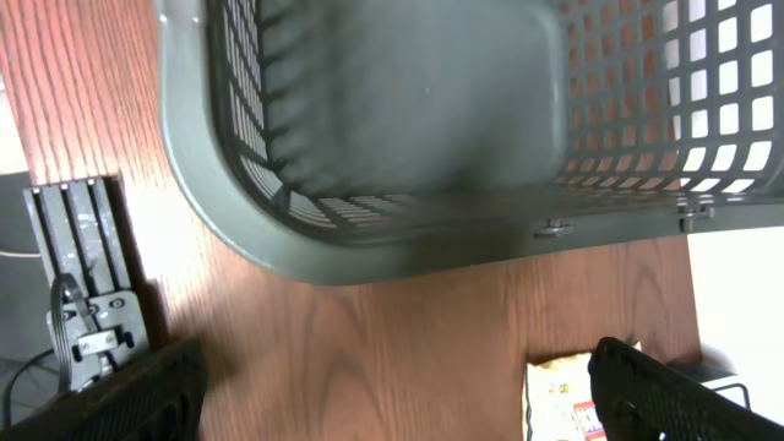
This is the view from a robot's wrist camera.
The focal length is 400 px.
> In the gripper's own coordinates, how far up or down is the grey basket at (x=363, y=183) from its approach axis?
down: 75 mm
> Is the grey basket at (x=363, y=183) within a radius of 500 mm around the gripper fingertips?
yes
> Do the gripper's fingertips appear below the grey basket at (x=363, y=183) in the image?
yes
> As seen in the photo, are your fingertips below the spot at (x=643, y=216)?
yes
